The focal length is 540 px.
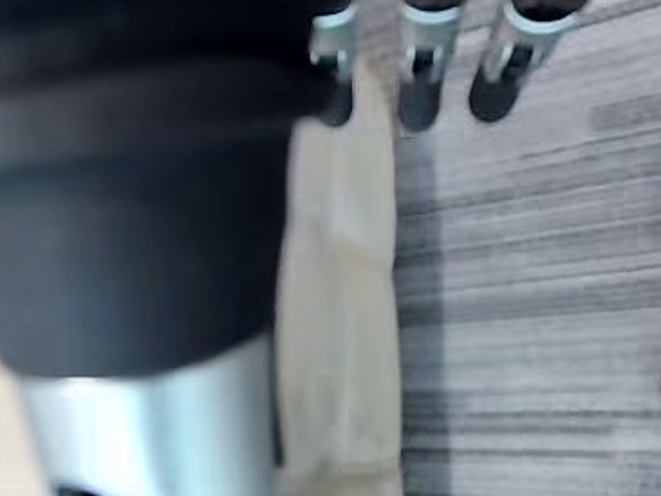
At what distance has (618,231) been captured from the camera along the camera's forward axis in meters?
0.576

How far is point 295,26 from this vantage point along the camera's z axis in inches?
2.45

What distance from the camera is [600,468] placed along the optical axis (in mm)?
544

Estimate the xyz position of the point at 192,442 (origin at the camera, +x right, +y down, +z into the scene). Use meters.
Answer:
(-0.017, 0.024, 0.067)

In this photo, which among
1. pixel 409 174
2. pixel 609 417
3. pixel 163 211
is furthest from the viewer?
pixel 409 174

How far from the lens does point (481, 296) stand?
63.3 centimetres

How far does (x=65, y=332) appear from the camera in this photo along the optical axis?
6.2 centimetres

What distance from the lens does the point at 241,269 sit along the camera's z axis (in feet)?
0.214

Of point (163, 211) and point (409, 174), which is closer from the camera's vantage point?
point (163, 211)

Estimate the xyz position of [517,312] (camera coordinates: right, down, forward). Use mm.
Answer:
(210, 73, 610)

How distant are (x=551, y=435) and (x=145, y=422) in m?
0.593

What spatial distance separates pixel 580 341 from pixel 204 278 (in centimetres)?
59.0

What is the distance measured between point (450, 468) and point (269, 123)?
0.625 m

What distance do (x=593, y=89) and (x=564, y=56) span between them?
0.180ft

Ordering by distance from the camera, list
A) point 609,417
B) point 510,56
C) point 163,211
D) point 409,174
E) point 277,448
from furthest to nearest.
point 409,174 → point 609,417 → point 510,56 → point 277,448 → point 163,211

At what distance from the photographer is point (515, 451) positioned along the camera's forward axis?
58.3cm

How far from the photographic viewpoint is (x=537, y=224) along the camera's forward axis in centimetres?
61.9

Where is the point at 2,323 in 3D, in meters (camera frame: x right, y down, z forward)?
(-0.040, 0.009, 0.066)

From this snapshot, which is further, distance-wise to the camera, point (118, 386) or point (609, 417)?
point (609, 417)

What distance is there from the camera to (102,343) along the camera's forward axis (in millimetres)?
61

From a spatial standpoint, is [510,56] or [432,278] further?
[432,278]

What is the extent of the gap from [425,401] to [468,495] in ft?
0.354

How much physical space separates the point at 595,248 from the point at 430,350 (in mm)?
216
